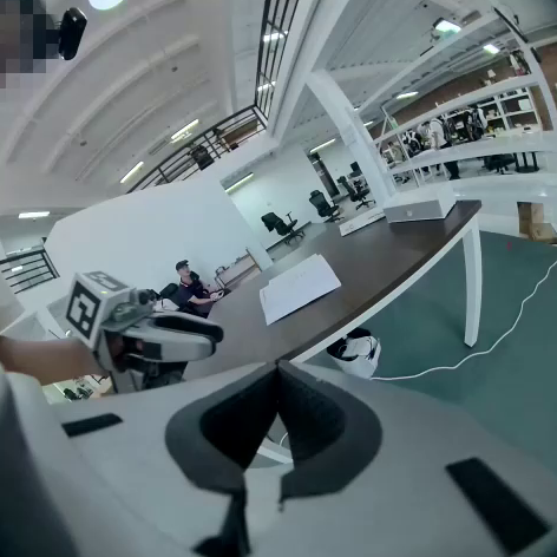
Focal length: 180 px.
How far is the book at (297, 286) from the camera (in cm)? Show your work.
Real size ≈ 26.3 cm
Endpoints: (262, 306), (331, 268)
Size in pixels = √((331 - 262)² + (306 - 268)²) = 79 px
Depth = focal length · real size / size in pixels = 180 · 26.3 / 79 = 59.9 cm
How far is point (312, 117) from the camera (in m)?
3.650
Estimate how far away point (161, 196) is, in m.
2.531
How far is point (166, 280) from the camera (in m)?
2.740
